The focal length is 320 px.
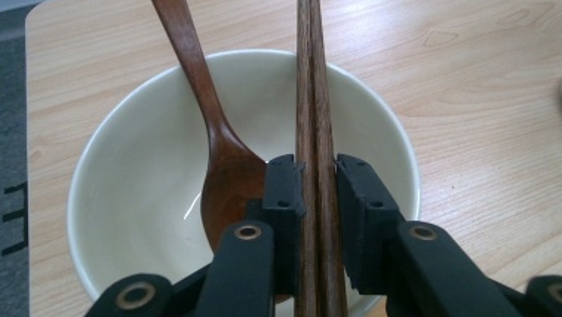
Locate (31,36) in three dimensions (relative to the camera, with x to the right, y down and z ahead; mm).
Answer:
(-203, -99, 262)

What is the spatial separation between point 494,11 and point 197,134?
0.27m

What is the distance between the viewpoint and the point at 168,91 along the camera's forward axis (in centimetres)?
14.0

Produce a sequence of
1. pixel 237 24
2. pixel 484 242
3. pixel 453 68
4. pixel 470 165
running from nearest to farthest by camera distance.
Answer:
1. pixel 484 242
2. pixel 470 165
3. pixel 453 68
4. pixel 237 24

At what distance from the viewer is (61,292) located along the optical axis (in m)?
0.16

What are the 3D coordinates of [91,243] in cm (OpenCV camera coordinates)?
(-6.2, 2.8, 10.4)

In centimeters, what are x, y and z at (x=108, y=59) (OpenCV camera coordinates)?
(-13.1, -7.5, 24.6)

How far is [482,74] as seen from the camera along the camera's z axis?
22.9 cm

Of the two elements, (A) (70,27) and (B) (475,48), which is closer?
(B) (475,48)

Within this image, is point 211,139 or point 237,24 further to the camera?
point 237,24

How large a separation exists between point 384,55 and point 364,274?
203 mm

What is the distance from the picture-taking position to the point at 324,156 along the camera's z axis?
0.10 metres

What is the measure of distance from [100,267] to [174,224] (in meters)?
0.06

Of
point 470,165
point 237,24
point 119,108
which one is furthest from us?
point 237,24

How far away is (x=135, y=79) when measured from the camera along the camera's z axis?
0.23 metres

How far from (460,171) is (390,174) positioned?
0.09 metres

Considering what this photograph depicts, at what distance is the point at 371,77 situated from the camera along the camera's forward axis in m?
0.23

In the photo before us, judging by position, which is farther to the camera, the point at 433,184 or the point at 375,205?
the point at 433,184

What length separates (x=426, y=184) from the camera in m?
0.18

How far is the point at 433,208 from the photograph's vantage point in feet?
0.58

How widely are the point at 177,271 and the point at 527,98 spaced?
0.24m

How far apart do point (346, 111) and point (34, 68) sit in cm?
24.1

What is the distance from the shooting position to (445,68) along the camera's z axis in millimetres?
233
